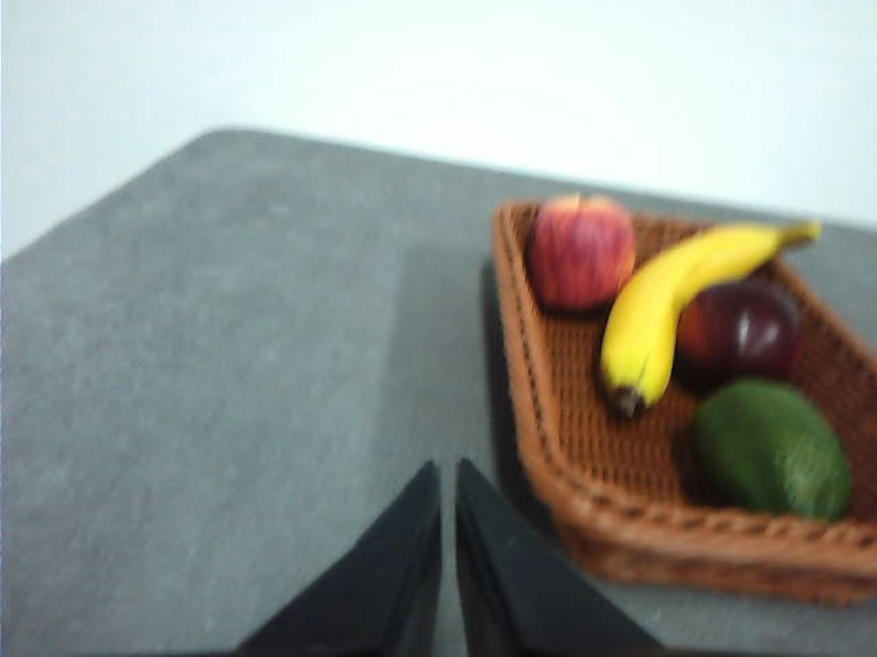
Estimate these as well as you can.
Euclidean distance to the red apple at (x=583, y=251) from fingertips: 11.0 in
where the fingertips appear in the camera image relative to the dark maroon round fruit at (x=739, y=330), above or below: below
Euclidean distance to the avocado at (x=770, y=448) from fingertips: 7.3 in
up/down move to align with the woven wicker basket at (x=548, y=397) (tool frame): 1.8 in down
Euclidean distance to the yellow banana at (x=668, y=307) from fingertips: 10.7 in
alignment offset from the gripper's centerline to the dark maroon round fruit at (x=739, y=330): 6.0 in to the right, 1.8 in down
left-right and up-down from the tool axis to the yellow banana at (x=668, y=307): 5.0 in to the right, 1.7 in down
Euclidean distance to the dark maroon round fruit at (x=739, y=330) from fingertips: 10.2 in
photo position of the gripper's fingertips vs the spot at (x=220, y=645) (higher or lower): higher
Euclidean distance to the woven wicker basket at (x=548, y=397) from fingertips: 5.5 in
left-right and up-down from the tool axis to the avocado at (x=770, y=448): 5.1 in to the right, 2.5 in down
